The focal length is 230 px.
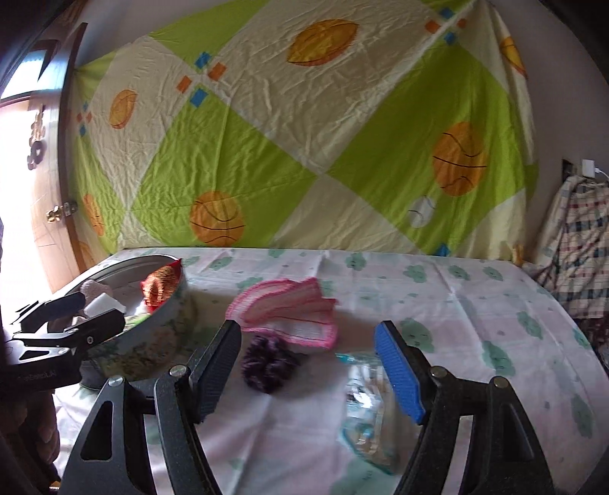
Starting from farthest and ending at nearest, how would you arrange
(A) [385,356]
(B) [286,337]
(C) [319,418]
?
(B) [286,337] > (C) [319,418] > (A) [385,356]

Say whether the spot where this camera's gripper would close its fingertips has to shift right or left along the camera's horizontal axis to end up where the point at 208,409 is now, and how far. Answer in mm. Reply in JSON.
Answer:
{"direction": "left", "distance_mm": 36}

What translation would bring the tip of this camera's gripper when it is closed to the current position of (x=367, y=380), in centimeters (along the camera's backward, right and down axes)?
(-4.1, 4.8, 6.0)

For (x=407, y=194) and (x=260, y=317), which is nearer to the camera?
(x=260, y=317)

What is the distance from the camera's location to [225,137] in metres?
0.411

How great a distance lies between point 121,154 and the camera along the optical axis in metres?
0.449

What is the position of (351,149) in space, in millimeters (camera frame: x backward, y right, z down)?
(-400, 83, -212)

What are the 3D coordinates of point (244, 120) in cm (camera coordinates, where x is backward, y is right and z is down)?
(-39.2, -12.5, -28.1)

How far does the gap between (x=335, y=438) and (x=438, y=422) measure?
0.462 feet

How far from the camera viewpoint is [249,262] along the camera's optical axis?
19.02 inches

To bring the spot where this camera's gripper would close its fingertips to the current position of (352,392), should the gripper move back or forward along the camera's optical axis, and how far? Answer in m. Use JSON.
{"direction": "forward", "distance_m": 0.044}

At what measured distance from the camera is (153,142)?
428 millimetres

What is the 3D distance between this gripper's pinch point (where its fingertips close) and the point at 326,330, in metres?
0.115

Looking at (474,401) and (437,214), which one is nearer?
(474,401)

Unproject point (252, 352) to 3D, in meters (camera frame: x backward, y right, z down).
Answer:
(-0.213, -0.053, 0.088)

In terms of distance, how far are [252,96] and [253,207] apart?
0.788ft

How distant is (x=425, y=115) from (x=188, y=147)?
0.504 meters

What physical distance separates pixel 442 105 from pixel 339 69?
0.213 metres

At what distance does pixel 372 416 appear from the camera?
0.446ft

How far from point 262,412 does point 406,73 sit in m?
0.557

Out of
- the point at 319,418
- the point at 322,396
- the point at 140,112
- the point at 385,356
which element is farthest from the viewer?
the point at 140,112

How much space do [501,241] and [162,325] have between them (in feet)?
2.084

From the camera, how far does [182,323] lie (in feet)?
0.835

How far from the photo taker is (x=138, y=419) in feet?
0.174

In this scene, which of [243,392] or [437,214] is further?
[437,214]

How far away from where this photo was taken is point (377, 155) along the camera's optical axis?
404mm

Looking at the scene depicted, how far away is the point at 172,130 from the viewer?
41.2cm
